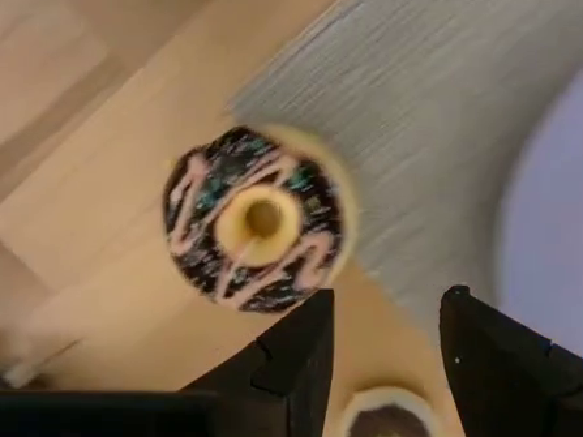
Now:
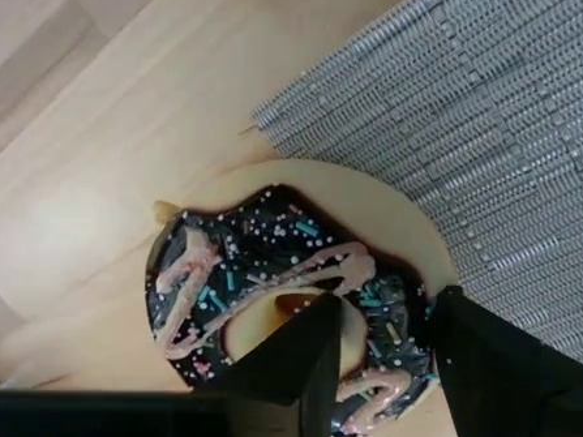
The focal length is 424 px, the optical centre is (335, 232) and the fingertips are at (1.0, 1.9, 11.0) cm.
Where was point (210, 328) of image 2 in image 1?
[205, 221]
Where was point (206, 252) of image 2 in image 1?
[202, 166]
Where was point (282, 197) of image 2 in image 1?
[242, 131]
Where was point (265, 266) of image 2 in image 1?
[234, 171]
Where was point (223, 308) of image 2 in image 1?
[212, 204]
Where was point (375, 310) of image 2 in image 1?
[302, 188]
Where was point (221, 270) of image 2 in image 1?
[209, 179]
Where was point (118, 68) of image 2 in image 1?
[140, 88]
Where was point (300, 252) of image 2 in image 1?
[254, 158]
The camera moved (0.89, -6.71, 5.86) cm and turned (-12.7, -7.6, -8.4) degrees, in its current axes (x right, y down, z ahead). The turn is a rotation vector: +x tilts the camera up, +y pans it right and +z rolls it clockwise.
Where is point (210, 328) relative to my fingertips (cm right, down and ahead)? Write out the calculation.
Match in image 1: (205, 221)
Lens distortion: small
With the camera's turn undone = (205, 221) rotated by (12.7, 7.6, 8.4) degrees = (271, 112)
Disparity in y = 112 - 328 = -216 px
Pixels from centre = 112 - 232 = -120 px
Depth = (focal length * move down - pixels from centre * move ahead) / disparity = (424 * (-6.71) - (-120) * 5.86) / (-216) = (-2845.04 - (-703.2)) / (-216) = -2141.84 / (-216) = 9.9 cm
Right of the camera = (x - centre x) * depth / focal length = (210 - 335) * 9.9 / 424 = -2.9 cm
Down from the camera = (y - centre y) * depth / focal length = (328 - 232) * 9.9 / 424 = 2.2 cm
From the fingertips = (right, down, depth) - fingertips = (-2.9, 2.2, 9.9) - (1.0, 1.9, 11.0) = (-3.9, 0.3, -1.1) cm
Between the fingers? maybe
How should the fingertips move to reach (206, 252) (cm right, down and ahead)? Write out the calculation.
Match in image 1: (202, 166)
Lens distortion: small
With the camera's turn undone = (202, 166) rotated by (12.7, 7.6, 8.4) degrees = (273, 53)
Disparity in y = 53 - 252 = -199 px
Pixels from centre = 53 - 232 = -179 px
Depth = (focal length * move down - pixels from centre * move ahead) / disparity = (424 * (-6.71) - (-179) * 5.86) / (-199) = (-2845.04 - (-1048.94)) / (-199) = -1796.1 / (-199) = 9.0 cm
Right of the camera = (x - centre x) * depth / focal length = (206 - 335) * 9.0 / 424 = -2.7 cm
Down from the camera = (y - centre y) * depth / focal length = (252 - 232) * 9.0 / 424 = 0.4 cm
From the fingertips = (right, down, depth) - fingertips = (-2.7, 0.4, 9.0) - (1.0, 1.9, 11.0) = (-3.7, -1.5, -2.0) cm
Between the fingers? no
